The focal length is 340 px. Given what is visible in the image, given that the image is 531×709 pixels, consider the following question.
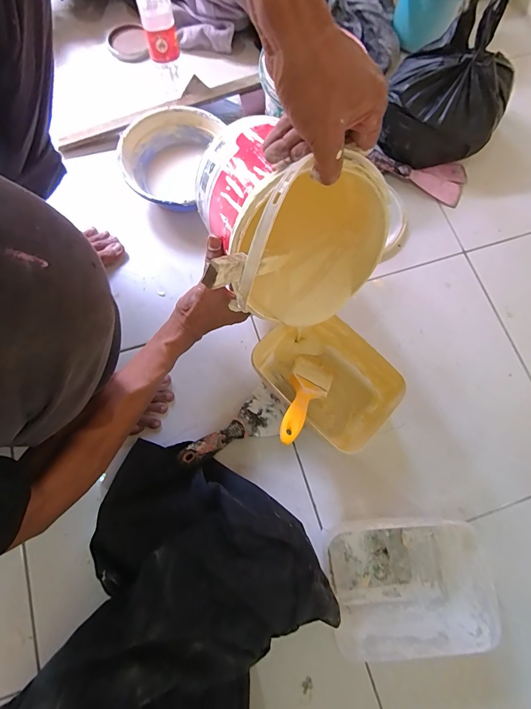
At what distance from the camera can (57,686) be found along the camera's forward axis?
0.390m

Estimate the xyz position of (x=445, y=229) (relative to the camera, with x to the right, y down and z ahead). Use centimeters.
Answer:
(33.0, -22.8, 62.6)

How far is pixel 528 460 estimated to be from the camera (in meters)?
0.524

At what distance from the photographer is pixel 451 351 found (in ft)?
1.869

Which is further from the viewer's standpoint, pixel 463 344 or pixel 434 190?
pixel 434 190

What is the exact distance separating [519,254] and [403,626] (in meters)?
0.623

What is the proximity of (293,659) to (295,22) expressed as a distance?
2.144 feet

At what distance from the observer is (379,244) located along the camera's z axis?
386 millimetres

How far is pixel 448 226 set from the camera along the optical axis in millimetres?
628

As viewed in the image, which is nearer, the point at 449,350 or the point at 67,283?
the point at 67,283

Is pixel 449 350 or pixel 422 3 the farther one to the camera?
pixel 422 3

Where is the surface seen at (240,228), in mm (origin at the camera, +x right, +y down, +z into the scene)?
(-23, -115, 314)

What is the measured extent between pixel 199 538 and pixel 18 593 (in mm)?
290

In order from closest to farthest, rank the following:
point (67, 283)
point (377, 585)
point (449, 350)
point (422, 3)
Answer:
point (67, 283)
point (377, 585)
point (449, 350)
point (422, 3)

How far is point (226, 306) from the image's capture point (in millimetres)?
410

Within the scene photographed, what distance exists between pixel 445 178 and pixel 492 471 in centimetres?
52.8

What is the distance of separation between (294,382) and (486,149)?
1.985 feet

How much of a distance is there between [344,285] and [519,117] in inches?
25.57

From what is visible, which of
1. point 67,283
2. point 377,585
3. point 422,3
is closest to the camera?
point 67,283

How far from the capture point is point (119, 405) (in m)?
0.375

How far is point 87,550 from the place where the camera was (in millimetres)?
468

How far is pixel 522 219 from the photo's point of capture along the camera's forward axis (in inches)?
24.74

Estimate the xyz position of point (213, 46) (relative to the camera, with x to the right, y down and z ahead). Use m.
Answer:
(-0.106, -0.630, 0.700)
